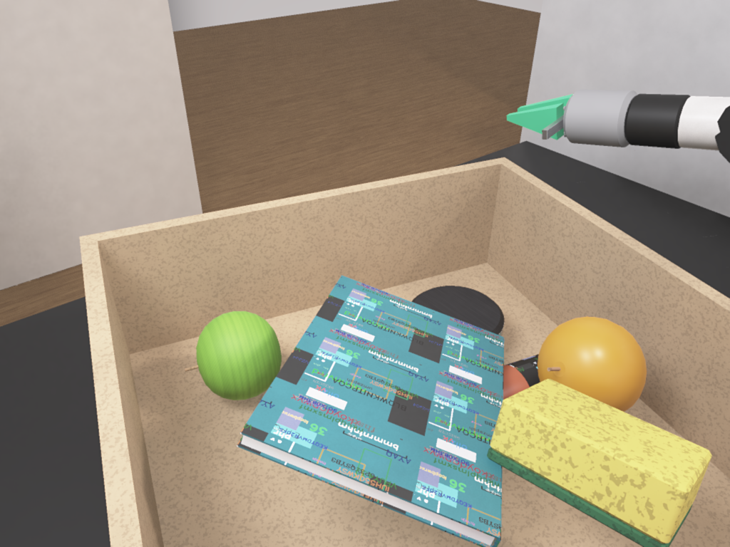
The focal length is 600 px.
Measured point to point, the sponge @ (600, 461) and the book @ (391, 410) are 11.7 cm apart.
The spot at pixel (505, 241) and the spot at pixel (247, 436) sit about 39.0 cm from each other.
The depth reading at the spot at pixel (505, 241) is 61.5 cm.
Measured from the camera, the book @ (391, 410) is 35.4 cm away.
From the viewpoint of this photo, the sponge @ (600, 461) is 30.0 cm away.
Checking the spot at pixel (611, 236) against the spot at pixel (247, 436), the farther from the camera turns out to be the spot at pixel (611, 236).
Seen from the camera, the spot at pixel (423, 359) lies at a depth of 41.3 cm.
